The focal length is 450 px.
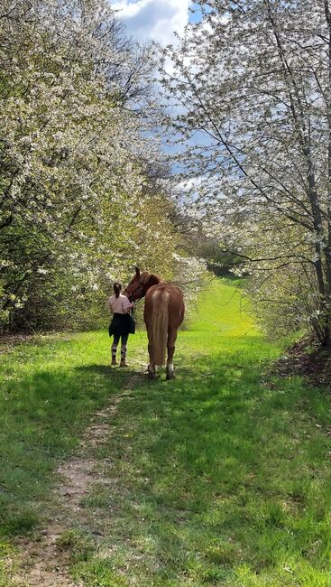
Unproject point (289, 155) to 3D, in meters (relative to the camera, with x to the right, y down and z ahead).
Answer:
(2.69, -2.98, 9.81)

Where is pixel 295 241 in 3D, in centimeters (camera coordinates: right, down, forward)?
(338, -135, 1180)

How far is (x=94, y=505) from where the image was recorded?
4.55 m

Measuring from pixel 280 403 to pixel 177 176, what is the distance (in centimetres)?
598

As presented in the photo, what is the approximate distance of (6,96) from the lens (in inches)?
477

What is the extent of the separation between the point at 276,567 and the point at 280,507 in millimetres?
1107

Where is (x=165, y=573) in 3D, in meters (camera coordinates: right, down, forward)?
(0.00, 2.18, 3.55)

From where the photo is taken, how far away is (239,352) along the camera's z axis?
52.9ft

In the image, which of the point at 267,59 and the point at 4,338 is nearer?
the point at 267,59

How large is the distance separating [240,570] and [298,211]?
9.36 meters

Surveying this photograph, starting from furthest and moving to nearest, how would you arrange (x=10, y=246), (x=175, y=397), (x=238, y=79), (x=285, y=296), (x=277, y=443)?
(x=285, y=296) → (x=10, y=246) → (x=238, y=79) → (x=175, y=397) → (x=277, y=443)

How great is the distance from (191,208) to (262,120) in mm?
2718

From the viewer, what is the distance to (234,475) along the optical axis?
18.1ft

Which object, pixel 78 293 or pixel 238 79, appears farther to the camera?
pixel 78 293

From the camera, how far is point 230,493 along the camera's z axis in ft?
17.0

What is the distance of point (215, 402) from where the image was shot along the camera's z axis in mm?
8656

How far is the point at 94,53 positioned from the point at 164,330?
577 inches

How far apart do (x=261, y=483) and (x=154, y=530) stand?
67.6 inches

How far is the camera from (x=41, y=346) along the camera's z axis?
46.7 feet

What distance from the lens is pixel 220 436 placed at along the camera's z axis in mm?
6664

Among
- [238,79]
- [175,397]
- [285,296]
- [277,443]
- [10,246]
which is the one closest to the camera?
[277,443]

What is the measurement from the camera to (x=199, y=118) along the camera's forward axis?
10.8 metres

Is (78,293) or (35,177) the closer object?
(35,177)
